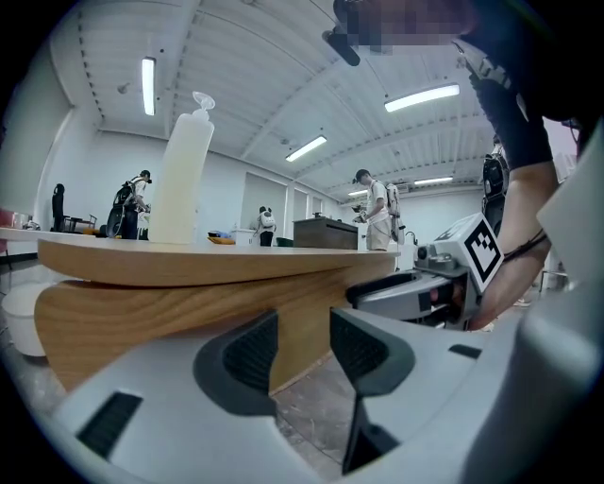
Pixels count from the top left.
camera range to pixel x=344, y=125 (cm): 231
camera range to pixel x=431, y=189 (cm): 365
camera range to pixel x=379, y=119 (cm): 200
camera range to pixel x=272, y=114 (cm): 213
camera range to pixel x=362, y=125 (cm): 223
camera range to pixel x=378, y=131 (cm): 233
